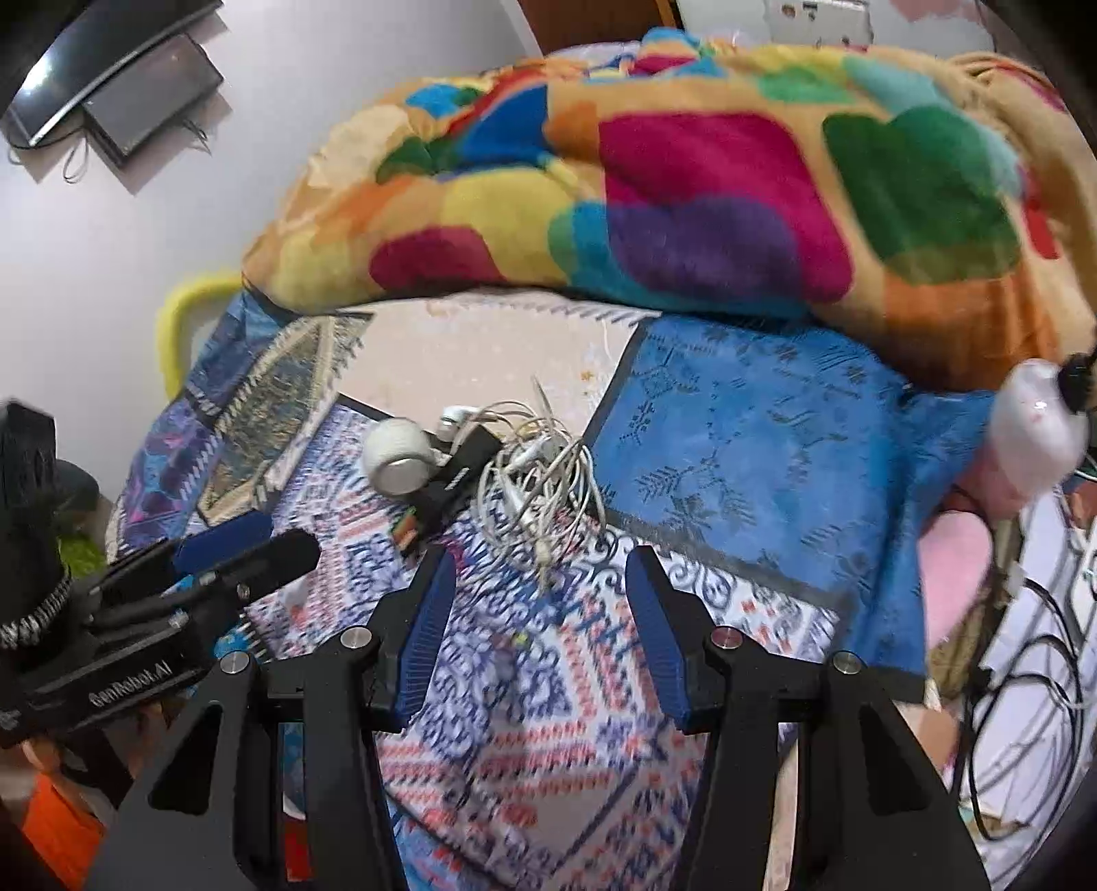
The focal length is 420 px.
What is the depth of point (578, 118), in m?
0.250
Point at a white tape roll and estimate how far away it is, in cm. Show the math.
Position in the image: (398, 456)
Opposite edges: (381, 422), (411, 491)
Apparent size = sqrt((411 - 381)^2 + (491 - 422)^2) = 75 px
Physical size ≈ 3.8 cm
Depth = focal length * physical size / apparent size = 420 * 3.8 / 75 = 21.3 cm
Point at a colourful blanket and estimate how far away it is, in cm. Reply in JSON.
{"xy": [447, 196], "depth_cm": 30.9}
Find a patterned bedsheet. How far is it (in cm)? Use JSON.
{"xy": [542, 768], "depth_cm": 13.5}
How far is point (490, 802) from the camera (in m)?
0.133
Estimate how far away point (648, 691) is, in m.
0.138
